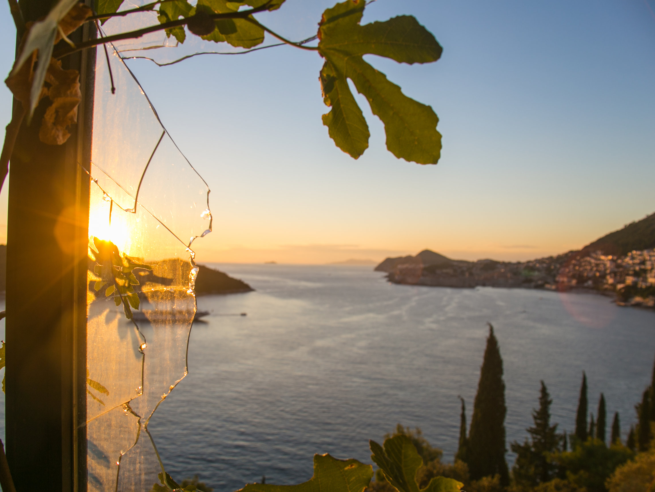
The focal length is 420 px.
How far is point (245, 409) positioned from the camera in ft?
68.8

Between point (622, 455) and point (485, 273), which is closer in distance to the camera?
point (622, 455)

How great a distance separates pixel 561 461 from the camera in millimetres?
13238

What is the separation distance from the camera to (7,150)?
0.22 meters

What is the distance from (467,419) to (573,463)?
814 centimetres

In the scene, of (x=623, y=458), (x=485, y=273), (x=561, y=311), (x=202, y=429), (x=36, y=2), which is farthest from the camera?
(x=485, y=273)

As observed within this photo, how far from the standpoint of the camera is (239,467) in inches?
658

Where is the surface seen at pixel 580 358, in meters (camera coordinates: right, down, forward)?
(17.64, 7.84, 29.22)

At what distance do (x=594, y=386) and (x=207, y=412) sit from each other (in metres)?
22.0

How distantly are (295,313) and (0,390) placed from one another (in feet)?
134

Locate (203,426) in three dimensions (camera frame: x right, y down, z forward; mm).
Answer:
(-5567, 8116, 18898)

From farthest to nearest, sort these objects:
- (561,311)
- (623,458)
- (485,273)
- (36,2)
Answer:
(485,273) → (561,311) → (623,458) → (36,2)

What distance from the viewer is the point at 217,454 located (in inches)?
676

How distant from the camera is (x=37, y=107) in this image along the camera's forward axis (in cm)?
28

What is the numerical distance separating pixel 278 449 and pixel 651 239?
37.5 meters

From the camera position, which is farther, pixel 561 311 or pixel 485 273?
pixel 485 273

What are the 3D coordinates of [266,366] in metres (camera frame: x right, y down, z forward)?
(-3.82, 7.49, 26.15)

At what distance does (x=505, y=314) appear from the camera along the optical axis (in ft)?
140

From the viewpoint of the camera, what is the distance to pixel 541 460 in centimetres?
1505

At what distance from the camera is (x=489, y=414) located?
13.3 metres

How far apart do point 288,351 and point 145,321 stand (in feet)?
97.2

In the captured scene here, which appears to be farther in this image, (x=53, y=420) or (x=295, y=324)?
(x=295, y=324)

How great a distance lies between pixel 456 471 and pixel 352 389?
37.5ft
